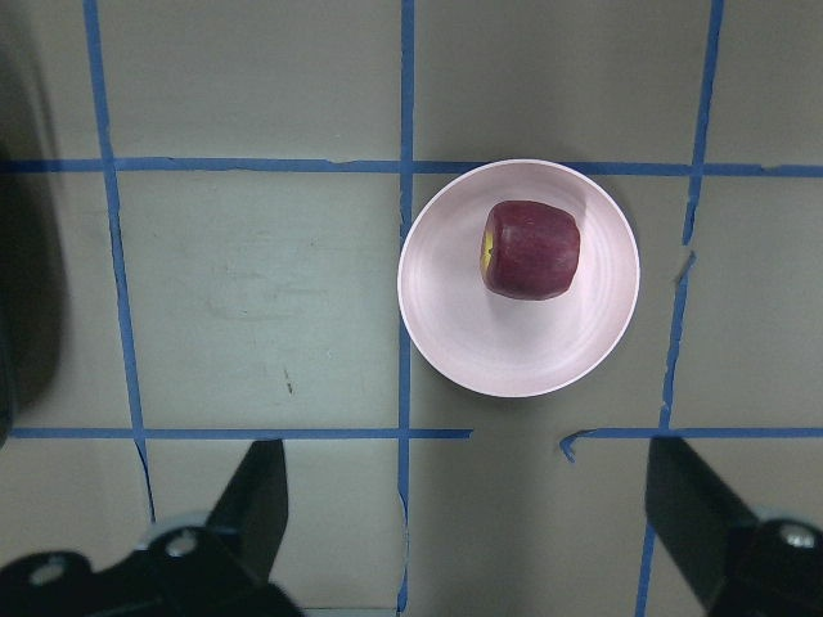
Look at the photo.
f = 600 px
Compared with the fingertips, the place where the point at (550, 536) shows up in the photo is lower.
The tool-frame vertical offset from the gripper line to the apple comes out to 2.2 cm up.
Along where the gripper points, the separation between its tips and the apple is 28.2 cm.
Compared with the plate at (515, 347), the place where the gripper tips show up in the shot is lower.
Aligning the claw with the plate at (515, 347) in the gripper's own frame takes 6.2 cm right and 7.3 cm down.
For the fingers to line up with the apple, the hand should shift 5.9 cm right.
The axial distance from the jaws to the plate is 36.2 cm.
